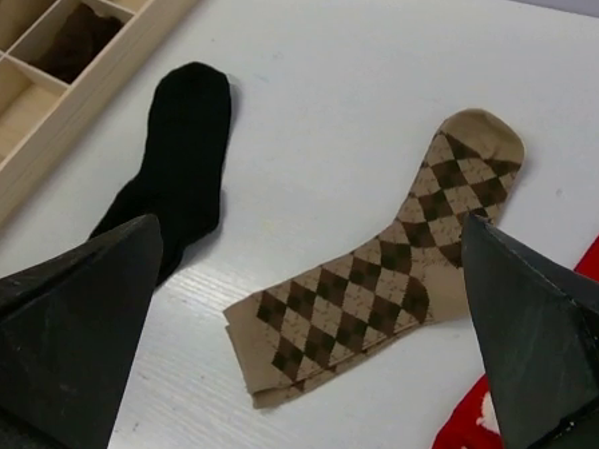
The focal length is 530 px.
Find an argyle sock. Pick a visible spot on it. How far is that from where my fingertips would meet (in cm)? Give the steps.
Where the fingertips would meet: pixel (308, 231), depth: about 14.9 cm
Argyle sock: pixel (383, 274), depth: about 43.1 cm
Ahead = object depth - fingertip depth = 43.1 - 14.9 = 28.2 cm
Right of the fingertips: about 5.1 cm
Down from the fingertips: about 7.1 cm
Distance = sqrt(ahead^2 + right^2 + down^2) = sqrt(28.2^2 + 5.1^2 + 7.1^2) = 29.5 cm
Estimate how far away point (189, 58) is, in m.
0.59
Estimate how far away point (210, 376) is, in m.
0.42
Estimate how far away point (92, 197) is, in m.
0.53
